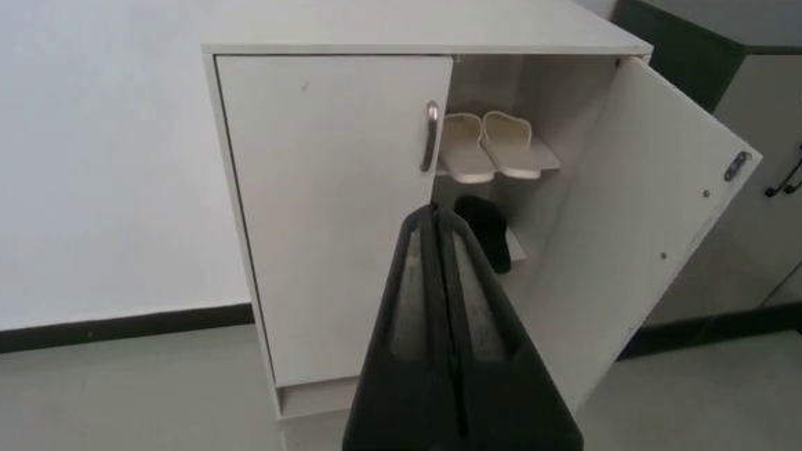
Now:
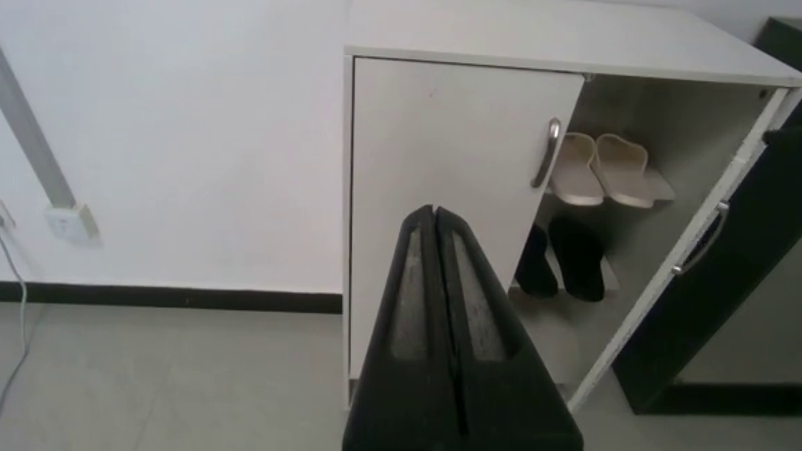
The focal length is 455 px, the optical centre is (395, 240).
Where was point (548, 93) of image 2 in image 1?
[421, 76]
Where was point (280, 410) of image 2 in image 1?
[209, 432]
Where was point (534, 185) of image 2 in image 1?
[424, 169]
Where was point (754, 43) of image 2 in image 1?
[608, 17]
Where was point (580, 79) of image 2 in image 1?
[449, 60]
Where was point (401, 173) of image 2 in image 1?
[287, 171]
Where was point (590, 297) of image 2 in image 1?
[500, 269]
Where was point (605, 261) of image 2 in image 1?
[509, 233]
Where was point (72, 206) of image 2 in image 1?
out of view
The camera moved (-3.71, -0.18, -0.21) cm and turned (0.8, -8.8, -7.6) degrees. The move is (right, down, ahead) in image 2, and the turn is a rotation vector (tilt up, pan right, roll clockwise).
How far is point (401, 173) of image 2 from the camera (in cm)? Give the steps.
In image 1: (287, 171)
Lens distortion: small
Corrected for the turn = (287, 171) rotated by (-0.8, 8.8, 7.6) degrees = (368, 170)
Shift in x = 368 - 401 = -33 px
Pixels from centre = 368 - 395 = -27 px
Depth = (focal length · move right - pixels from centre · move ahead) / shift = (455 · (-3.71) - (-27) · (-0.21)) / (-33) = (-1688.05 - 5.67) / (-33) = -1693.72 / (-33) = 51.3 cm
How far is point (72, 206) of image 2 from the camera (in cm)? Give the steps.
In image 1: out of view, so can't triangulate
Depth ≈ 87.7 cm
